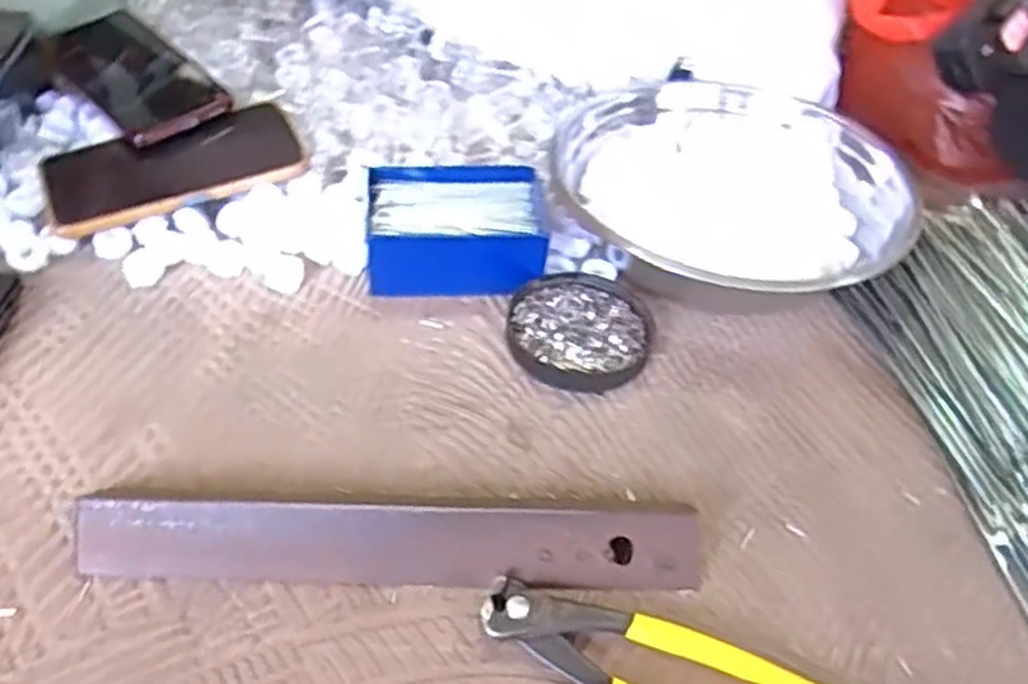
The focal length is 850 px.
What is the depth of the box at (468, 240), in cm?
53.9
